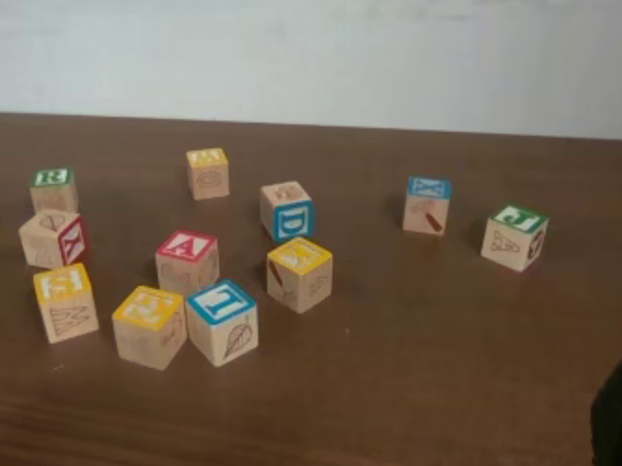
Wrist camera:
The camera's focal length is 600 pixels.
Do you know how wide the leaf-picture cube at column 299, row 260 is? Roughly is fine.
0.04 m

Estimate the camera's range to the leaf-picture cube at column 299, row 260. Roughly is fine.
0.37 m

